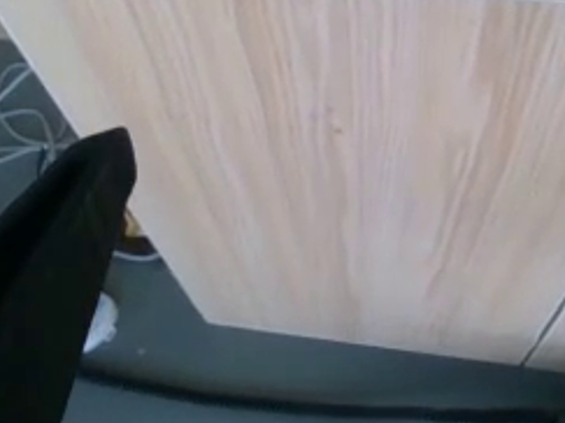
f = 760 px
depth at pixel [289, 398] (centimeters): 105.4
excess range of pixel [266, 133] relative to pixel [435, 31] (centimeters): 14.5
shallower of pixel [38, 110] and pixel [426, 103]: pixel [426, 103]
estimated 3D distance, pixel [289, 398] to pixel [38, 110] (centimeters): 60.2
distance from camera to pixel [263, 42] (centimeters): 46.9
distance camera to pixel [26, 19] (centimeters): 49.8
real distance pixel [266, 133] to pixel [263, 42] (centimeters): 11.1
